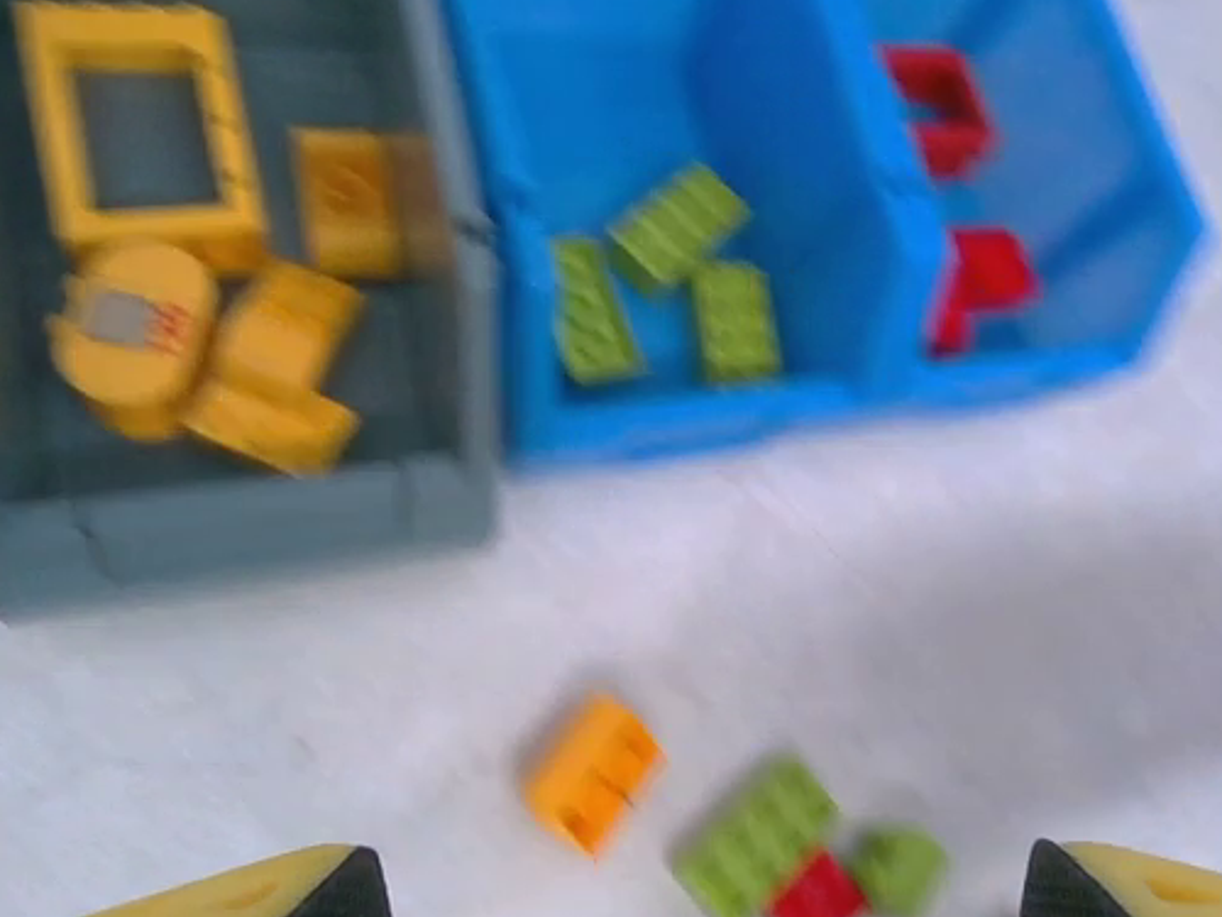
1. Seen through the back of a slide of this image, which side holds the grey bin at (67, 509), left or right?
right
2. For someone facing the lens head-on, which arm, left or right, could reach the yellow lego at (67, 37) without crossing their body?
right
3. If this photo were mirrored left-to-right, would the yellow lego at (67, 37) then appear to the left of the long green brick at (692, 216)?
no
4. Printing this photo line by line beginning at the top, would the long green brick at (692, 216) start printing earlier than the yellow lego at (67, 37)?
no
